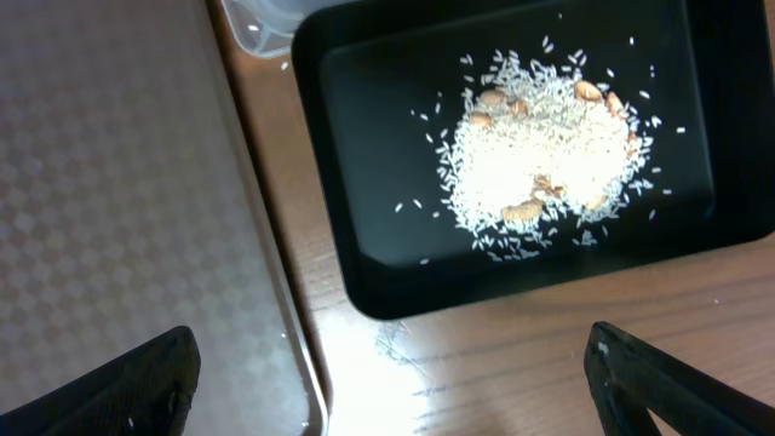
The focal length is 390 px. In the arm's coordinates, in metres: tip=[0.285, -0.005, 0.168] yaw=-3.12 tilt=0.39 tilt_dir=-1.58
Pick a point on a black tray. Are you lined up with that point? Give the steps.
Black tray: pixel (378, 49)
Spot straight below the gripper: (382, 257)
Error right in the picture ~ -0.003 m
Error up in the picture ~ 0.140 m
Picture right, in the arm's axes = (cos(yaw), sin(yaw)) = (cos(-3.12), sin(-3.12)) = (-1.000, -0.022)
Picture up, in the arm's axes = (-sin(yaw), cos(yaw)) = (0.022, -1.000)
Move = error right * picture right + error up * picture up = -0.003 * (-1.000, -0.022) + 0.140 * (0.022, -1.000) = (0.006, -0.140) m
New position = tip + move = (0.285, -0.005) + (0.006, -0.140) = (0.291, -0.145) m
Length of the move = sqrt(0.006**2 + (-0.140)**2) = 0.140 m
Lined up (within 0.02 m)? 0.140 >= 0.02, so no
